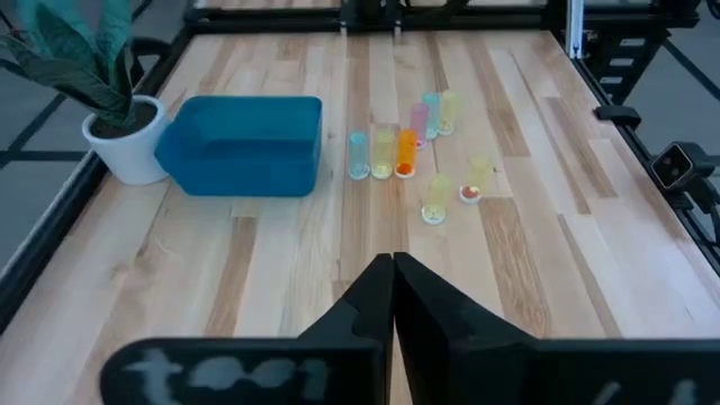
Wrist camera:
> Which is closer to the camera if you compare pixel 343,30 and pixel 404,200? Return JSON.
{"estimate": "pixel 404,200"}
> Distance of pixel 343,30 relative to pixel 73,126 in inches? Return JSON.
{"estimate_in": 74.4}
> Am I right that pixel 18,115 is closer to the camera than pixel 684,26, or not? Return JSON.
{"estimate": false}
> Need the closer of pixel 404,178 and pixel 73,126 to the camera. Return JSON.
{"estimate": "pixel 404,178"}
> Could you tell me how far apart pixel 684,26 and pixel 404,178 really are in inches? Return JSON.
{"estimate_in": 27.9}
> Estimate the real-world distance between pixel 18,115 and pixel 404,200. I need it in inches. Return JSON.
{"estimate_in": 97.8}
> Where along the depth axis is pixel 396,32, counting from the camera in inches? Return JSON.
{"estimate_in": 28.3}
